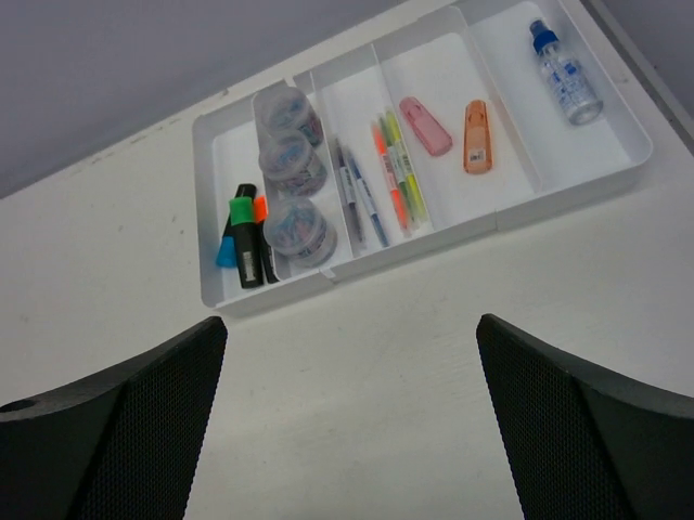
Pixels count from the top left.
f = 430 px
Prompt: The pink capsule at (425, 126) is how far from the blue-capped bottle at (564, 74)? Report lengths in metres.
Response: 0.143 metres

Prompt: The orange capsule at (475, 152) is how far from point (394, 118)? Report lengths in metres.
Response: 0.109 metres

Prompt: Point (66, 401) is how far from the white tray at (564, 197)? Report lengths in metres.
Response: 0.388 metres

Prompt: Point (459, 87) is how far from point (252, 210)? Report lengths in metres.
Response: 0.271 metres

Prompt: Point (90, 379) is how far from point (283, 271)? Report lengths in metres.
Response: 0.339 metres

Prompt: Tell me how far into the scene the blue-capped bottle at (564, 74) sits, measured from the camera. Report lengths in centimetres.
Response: 41.8 centimetres

